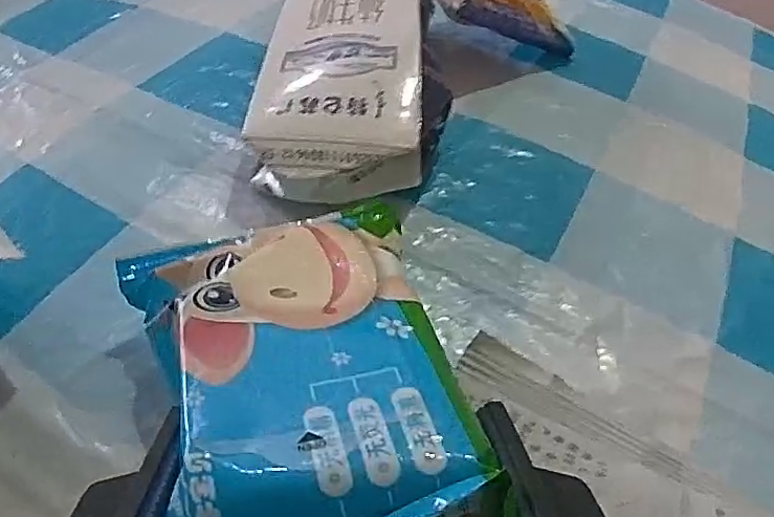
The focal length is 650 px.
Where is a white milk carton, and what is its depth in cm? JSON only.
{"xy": [336, 102], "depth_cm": 19.4}
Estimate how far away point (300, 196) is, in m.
0.186
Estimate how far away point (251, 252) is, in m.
0.134
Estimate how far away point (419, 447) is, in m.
0.095
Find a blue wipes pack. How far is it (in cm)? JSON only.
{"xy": [330, 428], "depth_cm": 9.8}
